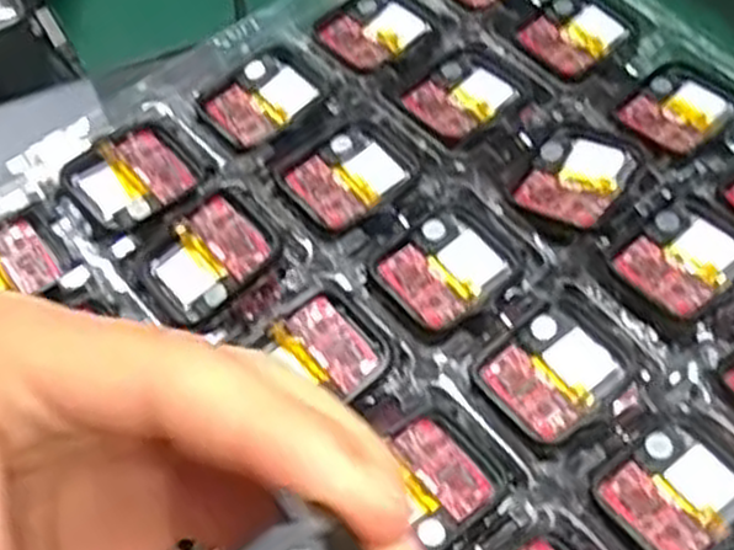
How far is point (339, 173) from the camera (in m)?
0.325
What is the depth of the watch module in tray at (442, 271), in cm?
30.8
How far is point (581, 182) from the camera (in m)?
0.321
